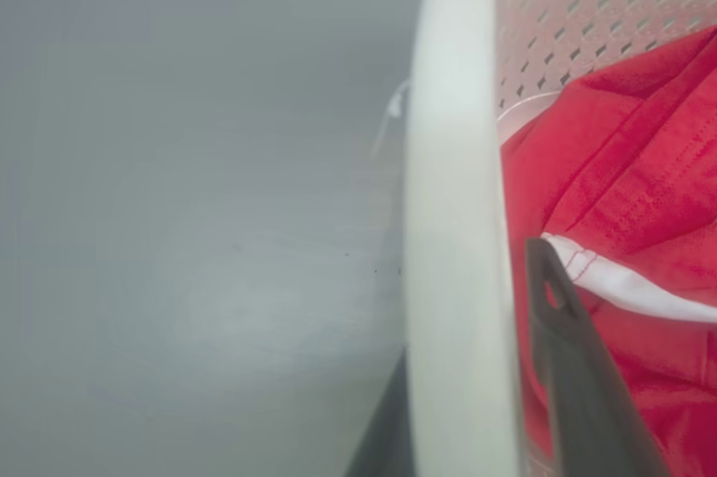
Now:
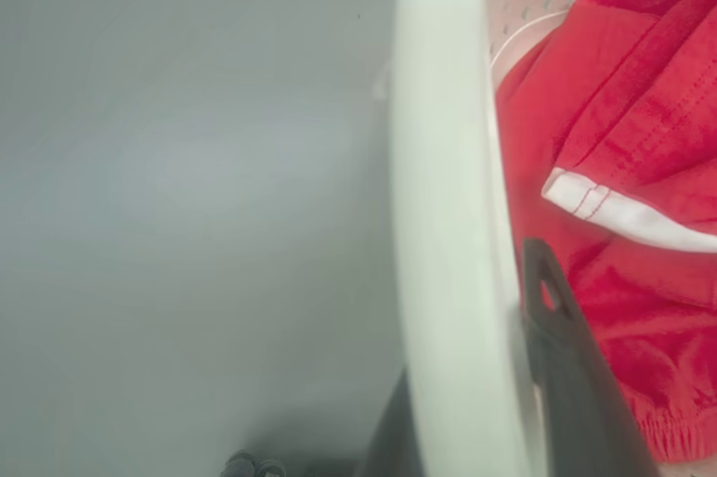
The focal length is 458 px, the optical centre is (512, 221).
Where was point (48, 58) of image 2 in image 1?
out of view
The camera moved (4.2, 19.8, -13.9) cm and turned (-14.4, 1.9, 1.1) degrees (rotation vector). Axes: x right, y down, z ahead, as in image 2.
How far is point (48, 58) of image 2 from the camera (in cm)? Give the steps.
Same point in image 1: out of view, so can't triangulate
Estimated depth ≈ 30.0 cm
